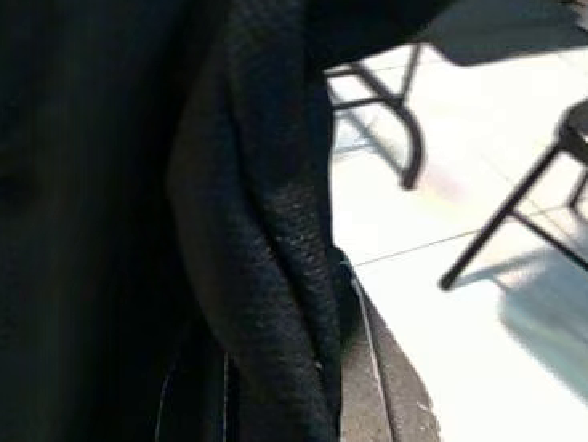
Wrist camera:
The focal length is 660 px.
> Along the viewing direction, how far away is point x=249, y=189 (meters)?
I'd estimate 0.062 m.
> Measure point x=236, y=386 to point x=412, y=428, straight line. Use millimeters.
I get 18 mm.
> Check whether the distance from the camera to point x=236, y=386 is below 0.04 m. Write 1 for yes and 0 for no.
0
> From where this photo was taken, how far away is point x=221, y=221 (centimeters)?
The depth is 6.1 cm.
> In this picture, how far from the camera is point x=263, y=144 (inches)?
I'd estimate 2.4 in.
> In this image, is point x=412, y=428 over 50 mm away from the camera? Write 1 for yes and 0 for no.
1
